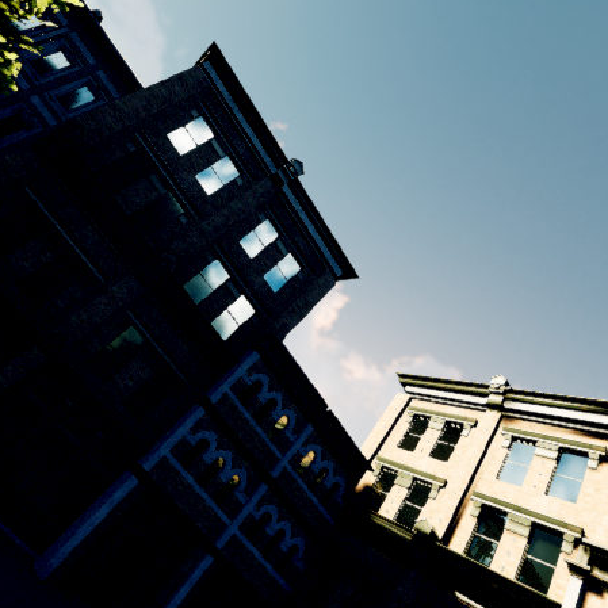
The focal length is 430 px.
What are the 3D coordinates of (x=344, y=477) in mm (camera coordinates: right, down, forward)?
(1784, 7324, 19703)

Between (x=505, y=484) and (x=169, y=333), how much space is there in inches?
528

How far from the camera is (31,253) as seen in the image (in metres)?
13.6

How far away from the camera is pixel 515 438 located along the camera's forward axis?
17681 mm

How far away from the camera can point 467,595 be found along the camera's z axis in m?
14.6

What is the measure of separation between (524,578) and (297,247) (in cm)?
1389

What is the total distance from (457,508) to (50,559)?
13143mm

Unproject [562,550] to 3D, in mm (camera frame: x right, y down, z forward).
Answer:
(7826, 7317, 13799)

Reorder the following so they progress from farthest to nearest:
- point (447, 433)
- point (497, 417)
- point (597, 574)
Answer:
1. point (447, 433)
2. point (497, 417)
3. point (597, 574)

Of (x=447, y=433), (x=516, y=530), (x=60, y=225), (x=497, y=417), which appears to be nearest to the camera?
(x=60, y=225)

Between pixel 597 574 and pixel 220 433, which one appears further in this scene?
pixel 220 433

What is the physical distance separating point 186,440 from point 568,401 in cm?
1432

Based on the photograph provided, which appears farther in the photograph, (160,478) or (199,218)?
(199,218)

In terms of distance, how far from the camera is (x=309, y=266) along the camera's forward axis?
19.5 m

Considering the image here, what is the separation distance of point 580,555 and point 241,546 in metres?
10.9

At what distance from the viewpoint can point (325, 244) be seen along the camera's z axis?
19.8 metres

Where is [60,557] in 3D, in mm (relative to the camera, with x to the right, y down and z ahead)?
(-6859, 7011, 13413)

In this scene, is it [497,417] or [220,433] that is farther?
[497,417]

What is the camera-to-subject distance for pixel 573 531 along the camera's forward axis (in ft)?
45.6

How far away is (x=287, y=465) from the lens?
58.9ft

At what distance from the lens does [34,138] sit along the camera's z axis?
16.9m

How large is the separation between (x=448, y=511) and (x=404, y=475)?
2.67 m

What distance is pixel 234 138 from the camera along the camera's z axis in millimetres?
17552
